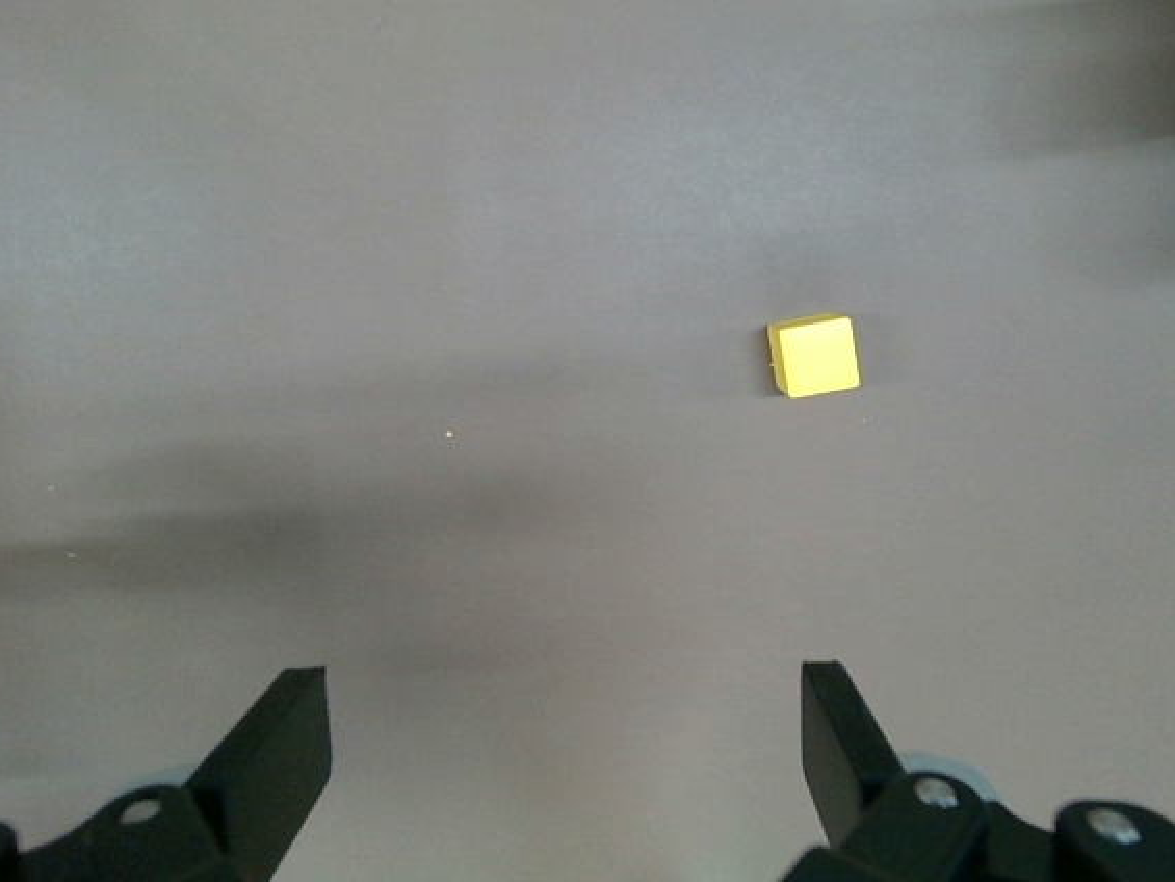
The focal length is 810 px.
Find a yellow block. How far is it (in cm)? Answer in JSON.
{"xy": [814, 360], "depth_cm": 55.1}
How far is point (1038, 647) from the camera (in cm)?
63.3
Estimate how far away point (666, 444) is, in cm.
61.0
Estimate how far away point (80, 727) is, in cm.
64.9
